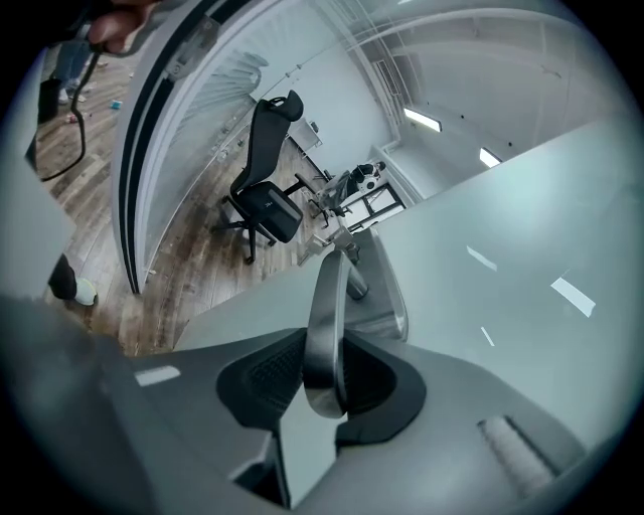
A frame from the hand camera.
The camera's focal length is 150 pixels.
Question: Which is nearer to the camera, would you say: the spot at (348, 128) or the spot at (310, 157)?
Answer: the spot at (348, 128)

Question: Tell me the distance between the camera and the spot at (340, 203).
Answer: around 2.53 metres

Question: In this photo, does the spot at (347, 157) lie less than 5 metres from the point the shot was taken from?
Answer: yep

